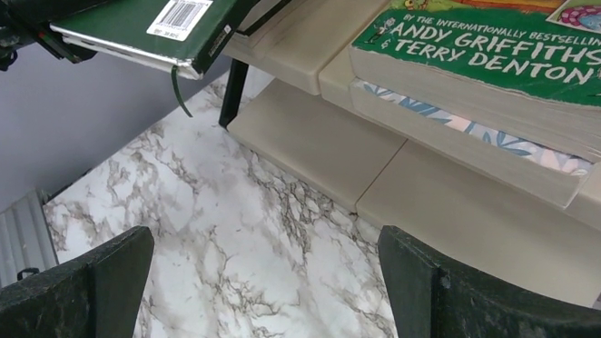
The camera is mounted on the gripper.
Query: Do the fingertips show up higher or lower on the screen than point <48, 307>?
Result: higher
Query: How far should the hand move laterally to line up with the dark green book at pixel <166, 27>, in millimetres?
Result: 61 to the left
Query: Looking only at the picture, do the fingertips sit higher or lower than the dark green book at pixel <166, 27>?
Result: lower
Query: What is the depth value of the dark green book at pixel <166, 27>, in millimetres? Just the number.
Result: 237
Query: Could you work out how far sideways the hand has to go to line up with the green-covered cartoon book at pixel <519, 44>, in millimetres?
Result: 118 to the right
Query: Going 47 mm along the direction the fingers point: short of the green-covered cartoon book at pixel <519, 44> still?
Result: yes
